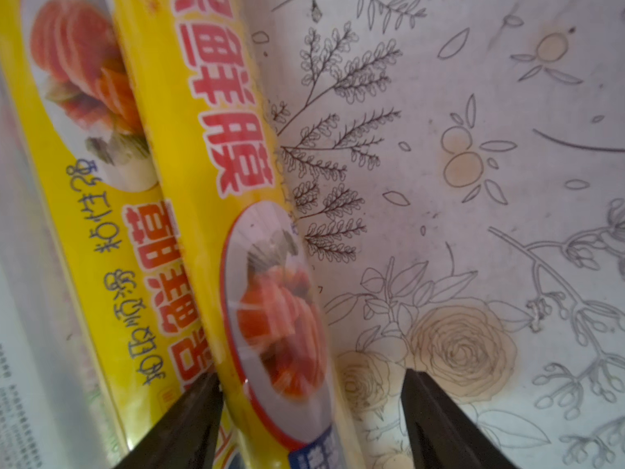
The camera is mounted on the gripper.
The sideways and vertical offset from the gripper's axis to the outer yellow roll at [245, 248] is 0.7in left and 1.9in up.
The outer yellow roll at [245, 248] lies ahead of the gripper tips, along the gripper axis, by 0.2in.
